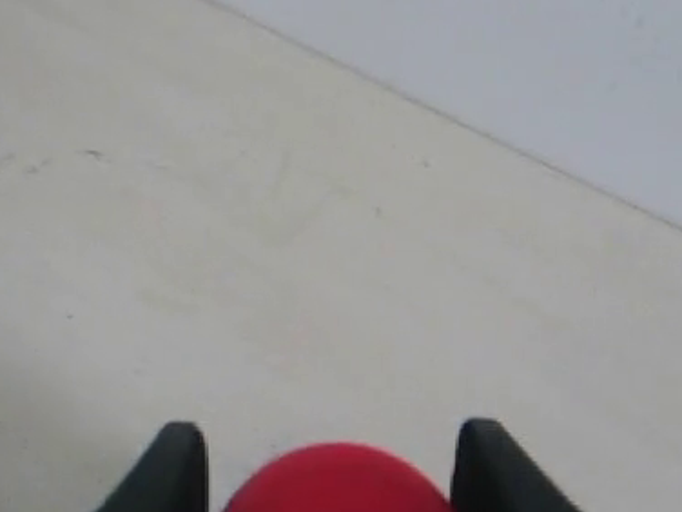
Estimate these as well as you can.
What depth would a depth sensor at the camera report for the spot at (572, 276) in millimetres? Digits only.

436

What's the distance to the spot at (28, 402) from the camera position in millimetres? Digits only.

362

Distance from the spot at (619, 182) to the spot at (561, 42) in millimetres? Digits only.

88

